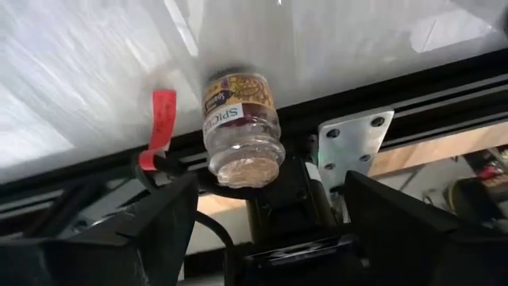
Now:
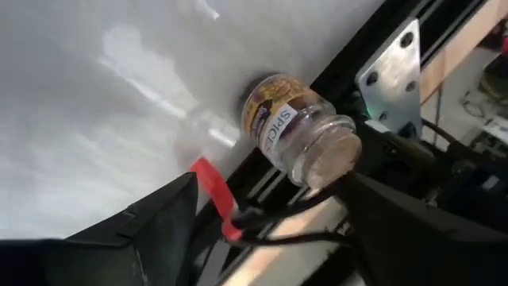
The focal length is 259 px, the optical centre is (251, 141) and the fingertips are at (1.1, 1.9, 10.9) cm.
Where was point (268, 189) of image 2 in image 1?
[199, 165]
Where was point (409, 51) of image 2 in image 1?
[375, 131]
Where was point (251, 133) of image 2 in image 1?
[203, 110]
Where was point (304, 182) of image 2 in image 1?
[216, 172]
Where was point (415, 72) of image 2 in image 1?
[373, 149]
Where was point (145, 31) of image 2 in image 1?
out of view
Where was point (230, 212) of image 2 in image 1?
[158, 149]
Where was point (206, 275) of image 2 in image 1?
[108, 200]
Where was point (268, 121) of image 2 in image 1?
[219, 108]
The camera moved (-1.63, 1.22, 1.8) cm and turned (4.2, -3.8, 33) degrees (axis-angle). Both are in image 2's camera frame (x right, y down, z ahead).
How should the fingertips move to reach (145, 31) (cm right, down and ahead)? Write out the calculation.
Match in image 1: out of view, so can't triangulate
Depth ≈ 9.2 cm
Right of the camera = (x - centre x) * depth / focal length = (145 - 251) * 9.2 / 259 = -3.8 cm
Down from the camera = (y - centre y) * depth / focal length = (31 - 141) * 9.2 / 259 = -3.9 cm
From the fingertips = (right, down, depth) - fingertips = (-3.8, -3.9, 9.2) - (1.1, 1.9, 10.9) = (-4.9, -5.8, -1.7) cm
If I closed now, would that point be between the fingertips? no
